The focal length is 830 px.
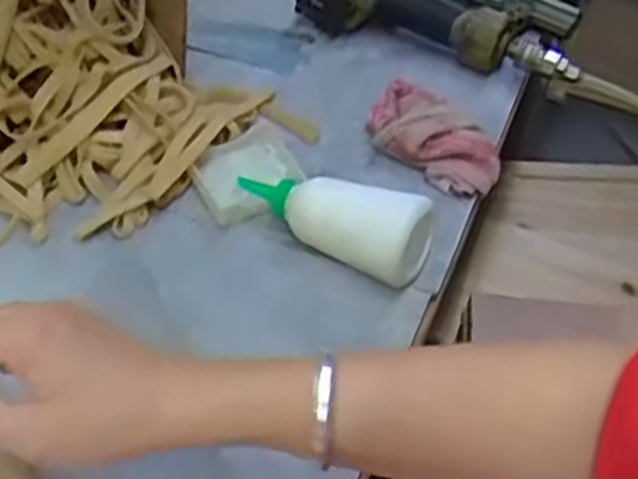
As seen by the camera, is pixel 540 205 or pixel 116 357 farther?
pixel 540 205

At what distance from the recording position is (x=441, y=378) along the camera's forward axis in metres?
0.390

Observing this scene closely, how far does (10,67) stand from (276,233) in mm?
236

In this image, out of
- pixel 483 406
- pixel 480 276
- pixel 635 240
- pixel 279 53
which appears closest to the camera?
pixel 483 406

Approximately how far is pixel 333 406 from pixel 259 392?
0.037 meters

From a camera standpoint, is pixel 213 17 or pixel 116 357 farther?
pixel 213 17

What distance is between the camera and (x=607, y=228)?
1107 mm

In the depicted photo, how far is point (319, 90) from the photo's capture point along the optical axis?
747 millimetres

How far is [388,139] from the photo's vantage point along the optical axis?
0.668 m

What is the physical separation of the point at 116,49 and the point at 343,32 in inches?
8.29

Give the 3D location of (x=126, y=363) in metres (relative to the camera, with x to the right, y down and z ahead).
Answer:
(-0.090, 0.059, 0.395)

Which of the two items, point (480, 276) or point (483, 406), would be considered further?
point (480, 276)

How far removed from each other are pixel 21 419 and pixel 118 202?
0.858 feet

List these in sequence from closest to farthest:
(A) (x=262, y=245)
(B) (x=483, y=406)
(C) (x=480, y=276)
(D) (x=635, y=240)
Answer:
1. (B) (x=483, y=406)
2. (A) (x=262, y=245)
3. (C) (x=480, y=276)
4. (D) (x=635, y=240)

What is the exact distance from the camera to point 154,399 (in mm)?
396

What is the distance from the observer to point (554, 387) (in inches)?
14.65

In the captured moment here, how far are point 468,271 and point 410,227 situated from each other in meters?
0.427

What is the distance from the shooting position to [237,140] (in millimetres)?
664

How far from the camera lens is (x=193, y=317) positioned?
22.60 inches

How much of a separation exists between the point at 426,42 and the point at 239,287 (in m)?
0.316

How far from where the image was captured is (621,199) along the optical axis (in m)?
1.137

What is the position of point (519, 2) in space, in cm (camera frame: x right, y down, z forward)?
(19.2, -22.7, 79.5)

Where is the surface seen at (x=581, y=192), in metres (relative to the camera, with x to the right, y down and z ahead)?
(0.372, -0.067, 1.160)
